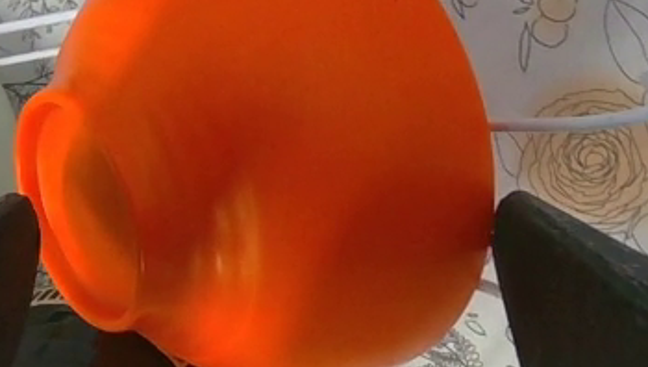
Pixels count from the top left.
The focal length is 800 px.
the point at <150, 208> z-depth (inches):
5.3
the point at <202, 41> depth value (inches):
5.3
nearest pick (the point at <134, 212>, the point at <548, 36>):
point at <134, 212>
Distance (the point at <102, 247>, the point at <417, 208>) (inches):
2.3
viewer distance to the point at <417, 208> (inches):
5.6
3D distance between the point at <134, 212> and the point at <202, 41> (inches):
1.2
